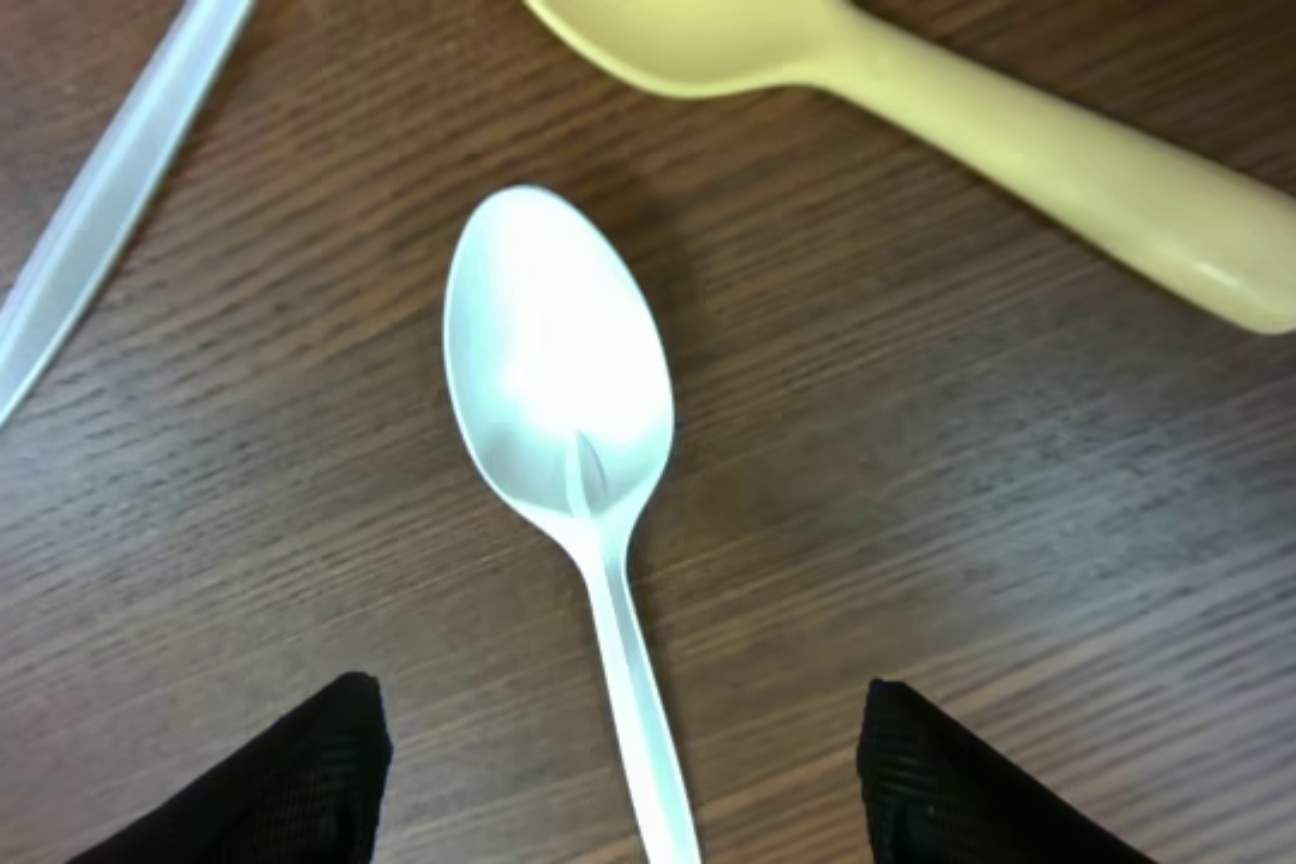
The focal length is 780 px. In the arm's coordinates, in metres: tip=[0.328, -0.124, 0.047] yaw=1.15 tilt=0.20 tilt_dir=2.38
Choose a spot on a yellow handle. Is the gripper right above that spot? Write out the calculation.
Yellow handle: pixel (1218, 236)
Spot straight below the gripper: (603, 548)
Offset right in the image: about 0.113 m
Offset up in the image: about 0.057 m
Image right, in the arm's axes = (cos(yaw), sin(yaw)) = (cos(1.15), sin(1.15)) = (0.408, 0.913)
Image up, in the arm's axes = (-sin(yaw), cos(yaw)) = (-0.913, 0.408)
Move = offset right * image right + offset up * image up = 0.113 * (0.408, 0.913) + 0.057 * (-0.913, 0.408) = (-0.006, 0.126) m
New position = tip + move = (0.328, -0.124) + (-0.006, 0.126) = (0.322, 0.002) m
Length of the move = sqrt((-0.006)^2 + 0.126^2) = 0.126 m
Lined up (within 0.02 m)? 0.126 >= 0.02, so no
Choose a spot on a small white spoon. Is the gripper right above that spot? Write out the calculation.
Small white spoon: pixel (550, 339)
Spot straight below the gripper: (603, 548)
Offset right in the image: about -0.009 m
Offset up in the image: about 0.039 m
Image right, in the arm's axes = (cos(yaw), sin(yaw)) = (cos(1.15), sin(1.15)) = (0.408, 0.913)
Image up, in the arm's axes = (-sin(yaw), cos(yaw)) = (-0.913, 0.408)
Move = offset right * image right + offset up * image up = -0.009 * (0.408, 0.913) + 0.039 * (-0.913, 0.408) = (-0.039, 0.008) m
New position = tip + move = (0.328, -0.124) + (-0.039, 0.008) = (0.289, -0.116) m
Length of the move = sqrt((-0.039)^2 + 0.008^2) = 0.040 m
Lined up (within 0.02 m)? 0.040 >= 0.02, so no
